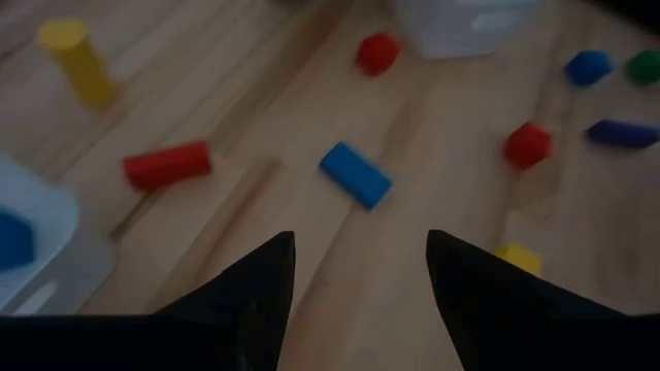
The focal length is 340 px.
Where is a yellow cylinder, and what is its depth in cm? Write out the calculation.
Location: (65, 41)
Opposite edges: (64, 74), (95, 51)
Span in the image = sqrt((95 - 64)^2 + (74 - 51)^2) = 39 px
True span: about 2.9 cm
Distance = focal length * true span / span in the image = 340 * 2.9 / 39 = 25.3 cm
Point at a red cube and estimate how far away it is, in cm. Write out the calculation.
Location: (528, 148)
Opposite edges: (514, 132), (542, 159)
Span in the image = sqrt((542 - 514)^2 + (159 - 132)^2) = 39 px
True span: about 3.8 cm
Distance = focal length * true span / span in the image = 340 * 3.8 / 39 = 33.1 cm
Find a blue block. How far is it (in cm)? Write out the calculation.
Location: (354, 171)
Opposite edges: (330, 151), (382, 196)
Span in the image = sqrt((382 - 330)^2 + (196 - 151)^2) = 69 px
True span: about 6.0 cm
Distance = focal length * true span / span in the image = 340 * 6.0 / 69 = 29.6 cm
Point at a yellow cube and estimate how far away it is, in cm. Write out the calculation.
Location: (512, 253)
Opposite edges: (502, 247), (540, 267)
Span in the image = sqrt((540 - 502)^2 + (267 - 247)^2) = 43 px
True span: about 3.5 cm
Distance = focal length * true span / span in the image = 340 * 3.5 / 43 = 27.7 cm
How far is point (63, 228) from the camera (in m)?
0.168
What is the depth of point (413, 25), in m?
0.379
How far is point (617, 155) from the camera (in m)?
0.396
